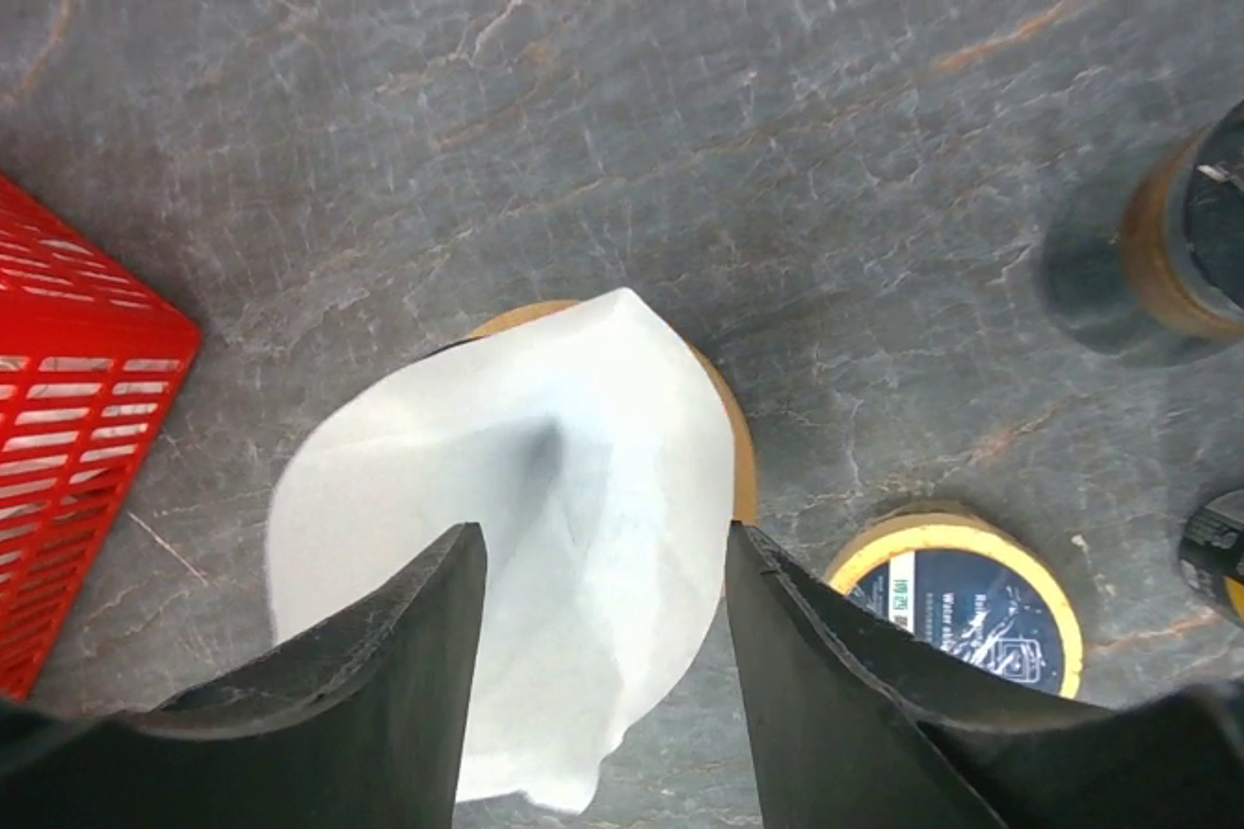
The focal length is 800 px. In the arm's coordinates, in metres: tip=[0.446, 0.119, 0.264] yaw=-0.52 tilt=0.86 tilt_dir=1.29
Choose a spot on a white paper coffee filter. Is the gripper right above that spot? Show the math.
White paper coffee filter: at (536, 467)
Spot straight below the gripper: (634, 523)
Error right in the image ≈ -0.022 m
Error up in the image ≈ 0.012 m
Image right, in the arm's axes = (cos(yaw), sin(yaw)) = (cos(-0.52), sin(-0.52)) = (0.868, -0.497)
Image up, in the arm's axes = (-sin(yaw), cos(yaw)) = (0.497, 0.868)
Move = error right × image right + error up × image up = -0.022 × (0.868, -0.497) + 0.012 × (0.497, 0.868) = (-0.013, 0.021) m
New position = tip + move = (0.446, 0.119) + (-0.013, 0.021) = (0.433, 0.140) m
Length of the move = √((-0.013)² + 0.021²) = 0.025 m
Lined up (within 0.02 m)? 0.025 ≥ 0.02, so no
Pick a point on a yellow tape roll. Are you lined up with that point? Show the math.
Yellow tape roll: at (954, 603)
Spot straight below the gripper: (634, 523)
Error right in the image ≈ 0.092 m
Error up in the image ≈ -0.058 m
Image right, in the arm's axes = (cos(yaw), sin(yaw)) = (cos(-0.52), sin(-0.52)) = (0.868, -0.497)
Image up, in the arm's axes = (-sin(yaw), cos(yaw)) = (0.497, 0.868)
Move = error right × image right + error up × image up = 0.092 × (0.868, -0.497) + (-0.058) × (0.497, 0.868) = (0.051, -0.096) m
New position = tip + move = (0.446, 0.119) + (0.051, -0.096) = (0.497, 0.023) m
Length of the move = √(0.051² + (-0.096)²) = 0.109 m
Lined up (within 0.02 m)? 0.109 ≥ 0.02, so no
